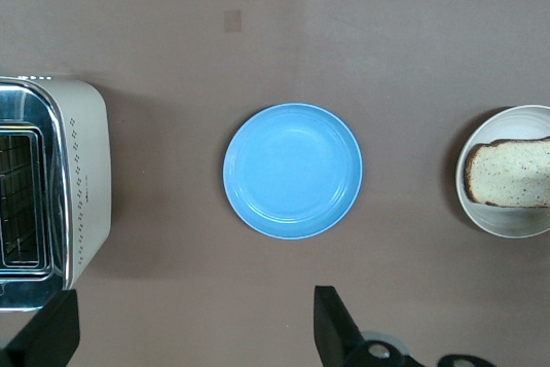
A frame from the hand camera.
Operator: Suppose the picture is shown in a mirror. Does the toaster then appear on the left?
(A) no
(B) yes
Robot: A
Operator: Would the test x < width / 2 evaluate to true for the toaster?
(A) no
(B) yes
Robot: B
